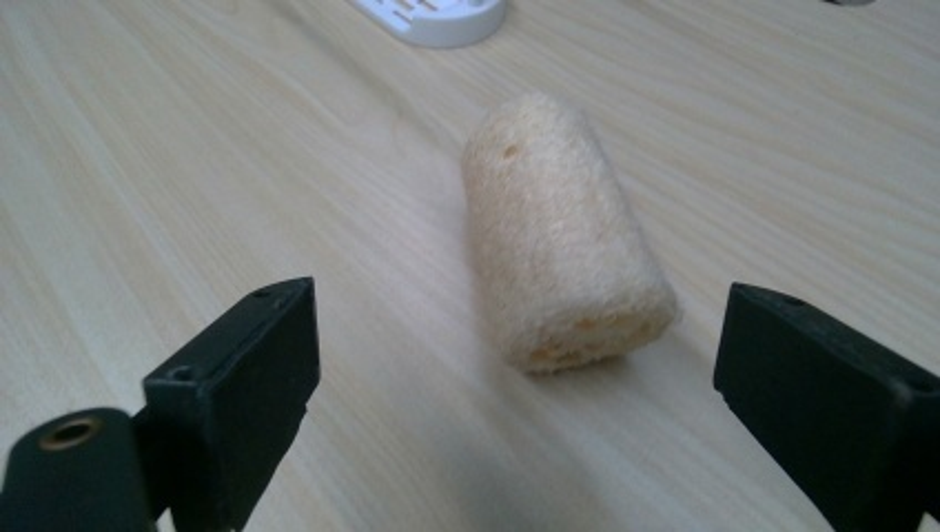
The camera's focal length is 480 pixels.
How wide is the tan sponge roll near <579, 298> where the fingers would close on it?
1.9 in or so.

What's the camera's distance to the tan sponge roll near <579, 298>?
The tan sponge roll near <579, 298> sits about 4.6 in away.

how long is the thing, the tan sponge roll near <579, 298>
I'd guess 3.3 in.

